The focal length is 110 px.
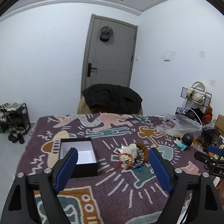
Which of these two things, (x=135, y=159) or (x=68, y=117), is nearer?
(x=135, y=159)

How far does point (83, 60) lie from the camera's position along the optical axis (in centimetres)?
153.5

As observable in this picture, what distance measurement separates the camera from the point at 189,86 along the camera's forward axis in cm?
82.9

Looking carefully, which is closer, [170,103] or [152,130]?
[152,130]

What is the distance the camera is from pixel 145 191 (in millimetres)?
220

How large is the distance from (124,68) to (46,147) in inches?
71.78

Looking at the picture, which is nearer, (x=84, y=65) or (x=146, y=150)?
(x=146, y=150)

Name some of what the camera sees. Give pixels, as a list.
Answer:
- black box (79, 157)

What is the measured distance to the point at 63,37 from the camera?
4.158ft

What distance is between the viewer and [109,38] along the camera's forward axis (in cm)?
150.7

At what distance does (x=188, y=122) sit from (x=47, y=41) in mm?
2019

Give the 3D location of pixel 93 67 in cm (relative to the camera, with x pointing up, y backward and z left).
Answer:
(74.7, -163.9, 30.6)

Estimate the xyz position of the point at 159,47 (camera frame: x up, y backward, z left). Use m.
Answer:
(0.895, -1.148, -0.644)

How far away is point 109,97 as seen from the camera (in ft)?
2.68

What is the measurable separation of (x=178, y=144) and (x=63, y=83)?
1724mm

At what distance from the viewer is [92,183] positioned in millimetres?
237

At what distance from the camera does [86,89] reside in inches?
32.77

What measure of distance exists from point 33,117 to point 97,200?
196.6 cm
